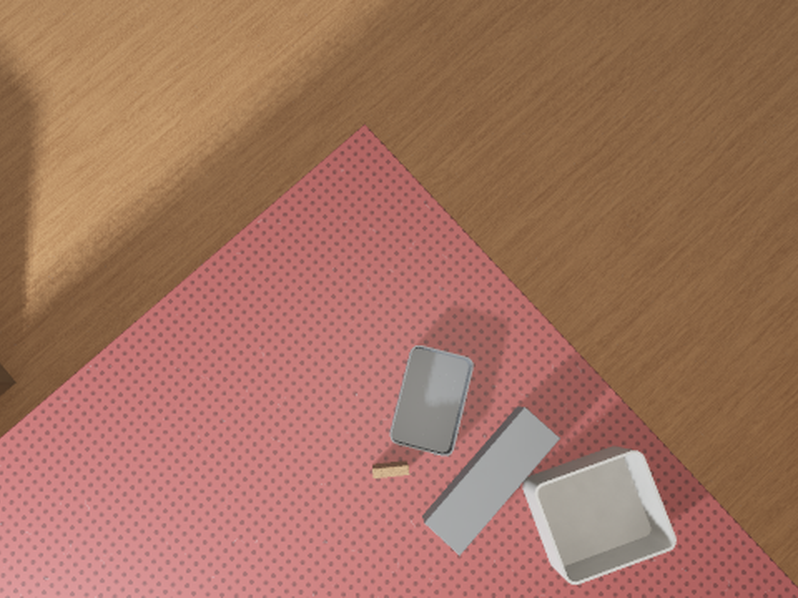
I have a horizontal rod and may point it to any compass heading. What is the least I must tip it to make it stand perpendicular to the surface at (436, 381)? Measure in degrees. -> 90
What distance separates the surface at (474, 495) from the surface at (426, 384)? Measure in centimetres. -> 18.8
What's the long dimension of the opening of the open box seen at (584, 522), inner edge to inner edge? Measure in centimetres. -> 16.2
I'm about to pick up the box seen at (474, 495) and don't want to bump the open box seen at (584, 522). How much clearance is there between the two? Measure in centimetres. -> 1.3
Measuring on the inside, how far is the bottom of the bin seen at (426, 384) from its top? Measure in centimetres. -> 4.2
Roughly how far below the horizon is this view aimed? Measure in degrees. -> 82
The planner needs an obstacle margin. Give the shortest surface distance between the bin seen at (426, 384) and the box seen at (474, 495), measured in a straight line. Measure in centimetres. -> 3.4
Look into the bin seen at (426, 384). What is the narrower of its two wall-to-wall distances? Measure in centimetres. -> 9.5
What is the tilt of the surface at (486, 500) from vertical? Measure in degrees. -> 90
